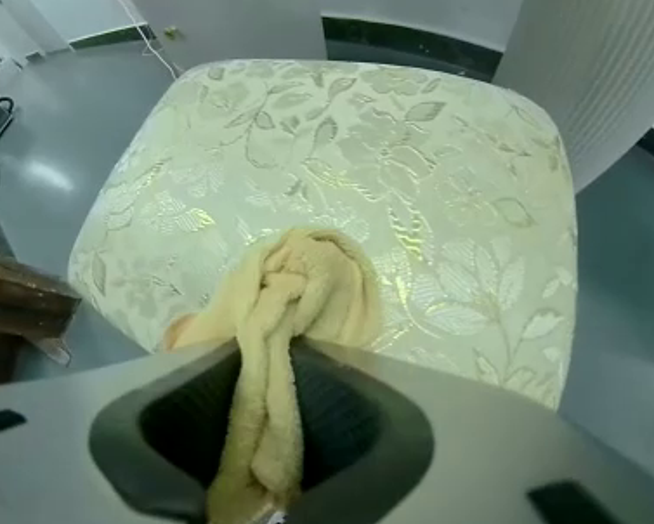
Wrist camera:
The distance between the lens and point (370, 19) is 63.4 centimeters.
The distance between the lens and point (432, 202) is 13.6 centimeters.
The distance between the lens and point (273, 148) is 14.9 centimeters.
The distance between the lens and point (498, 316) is 12.1 centimeters.
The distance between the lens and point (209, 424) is 8.1 centimeters.
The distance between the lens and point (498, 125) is 14.5 centimeters.
